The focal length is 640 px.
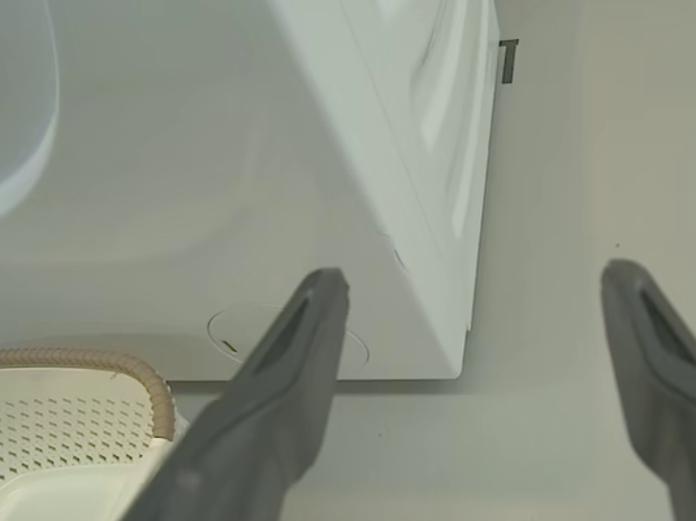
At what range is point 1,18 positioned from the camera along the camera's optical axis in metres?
0.29

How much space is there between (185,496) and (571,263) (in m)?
0.49

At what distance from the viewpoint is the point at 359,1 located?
294mm

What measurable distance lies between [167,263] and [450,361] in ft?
0.63

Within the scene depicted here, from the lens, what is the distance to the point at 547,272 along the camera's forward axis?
52.5 centimetres

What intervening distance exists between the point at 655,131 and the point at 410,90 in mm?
335

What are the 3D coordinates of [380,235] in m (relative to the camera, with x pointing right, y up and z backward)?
(0.017, 0.012, -0.334)

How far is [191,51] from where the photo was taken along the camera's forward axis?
0.26m

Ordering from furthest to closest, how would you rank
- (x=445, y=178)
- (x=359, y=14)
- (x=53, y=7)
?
(x=445, y=178)
(x=359, y=14)
(x=53, y=7)

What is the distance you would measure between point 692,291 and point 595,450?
0.15m

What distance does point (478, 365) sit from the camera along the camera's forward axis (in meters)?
0.50

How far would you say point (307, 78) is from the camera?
256 millimetres

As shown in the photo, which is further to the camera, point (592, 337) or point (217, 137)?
point (592, 337)

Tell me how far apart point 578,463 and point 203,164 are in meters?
0.31

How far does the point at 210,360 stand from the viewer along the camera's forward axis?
0.51 m

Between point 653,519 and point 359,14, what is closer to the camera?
point 359,14

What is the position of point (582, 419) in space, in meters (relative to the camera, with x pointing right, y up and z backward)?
(0.164, -0.114, -0.444)

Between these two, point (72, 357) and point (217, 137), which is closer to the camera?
point (217, 137)

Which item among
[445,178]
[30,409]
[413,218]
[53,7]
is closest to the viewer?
[53,7]

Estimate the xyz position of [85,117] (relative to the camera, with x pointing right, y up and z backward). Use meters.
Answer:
(-0.112, 0.062, -0.302)

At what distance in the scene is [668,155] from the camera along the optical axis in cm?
55.1

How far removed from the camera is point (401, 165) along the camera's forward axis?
1.134ft
